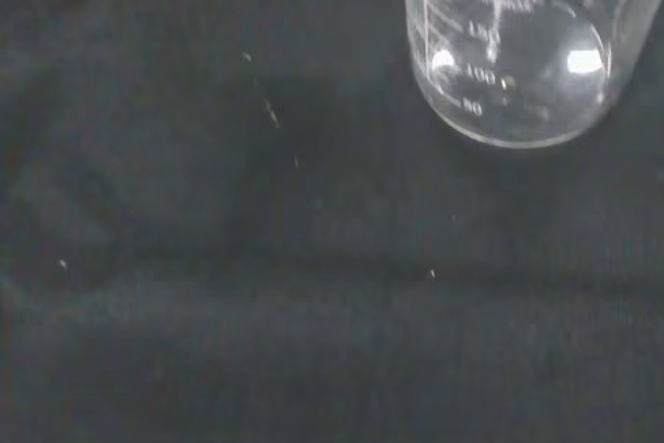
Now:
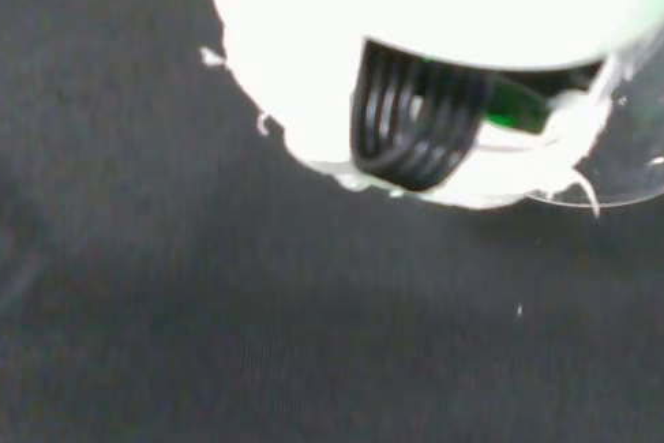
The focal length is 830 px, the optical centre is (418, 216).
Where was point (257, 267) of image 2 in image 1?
[266, 243]
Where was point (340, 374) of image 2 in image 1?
[320, 317]
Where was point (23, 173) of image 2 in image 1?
[110, 177]
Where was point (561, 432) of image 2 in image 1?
[458, 354]
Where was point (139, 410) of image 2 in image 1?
[200, 342]
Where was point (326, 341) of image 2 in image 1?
[312, 295]
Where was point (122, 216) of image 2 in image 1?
[177, 207]
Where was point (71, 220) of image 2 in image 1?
[145, 212]
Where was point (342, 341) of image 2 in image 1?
[322, 295]
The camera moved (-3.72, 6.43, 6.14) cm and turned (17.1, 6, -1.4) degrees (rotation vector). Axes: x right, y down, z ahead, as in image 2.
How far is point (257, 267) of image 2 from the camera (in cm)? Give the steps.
Same point in image 1: (266, 243)
Lens distortion: small
Corrected for the turn = (266, 243) rotated by (-17.1, -6, 1.4) degrees = (158, 500)
Disparity in y = 500 - 267 = 233 px
Pixels from centre = 500 - 216 = 284 px
Depth = (focal length × move down - pixels from centre × move ahead) / disparity = (830 × 6.43 - 284 × 6.14) / 233 = (5336.9 - 1743.76) / 233 = 3593.14 / 233 = 15.4 cm
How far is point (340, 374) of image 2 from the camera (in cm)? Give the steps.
Same point in image 1: (320, 317)
Lens distortion: small
Corrected for the turn = (320, 317) rotated by (-17.1, -6, 1.4) degrees = (211, 587)
Disparity in y = 587 - 374 = 213 px
Pixels from centre = 587 - 216 = 371 px
Depth = (focal length × move down - pixels from centre × move ahead) / disparity = (830 × 6.43 - 371 × 6.14) / 213 = (5336.9 - 2277.94) / 213 = 3058.96 / 213 = 14.4 cm
